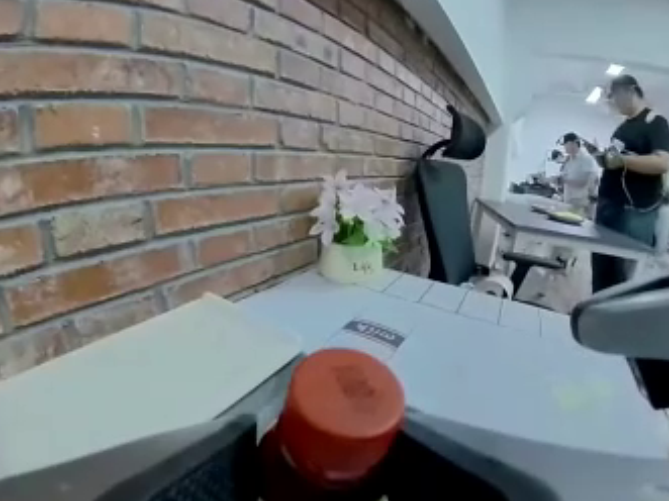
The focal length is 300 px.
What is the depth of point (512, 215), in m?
1.573
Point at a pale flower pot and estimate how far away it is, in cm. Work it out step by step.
Pixel: (340, 263)
Edges: (320, 265), (380, 262)
Size in the image = √((380 − 320)² + (265 − 262)²) = 60 px
Physical size ≈ 11.7 cm
Distance from the camera = focal length × physical size ÷ size in the image = 300 × 11.7 ÷ 60 = 58.5 cm
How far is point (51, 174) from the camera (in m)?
0.256
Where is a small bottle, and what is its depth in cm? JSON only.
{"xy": [336, 429], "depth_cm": 6.5}
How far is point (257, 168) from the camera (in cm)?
48.3
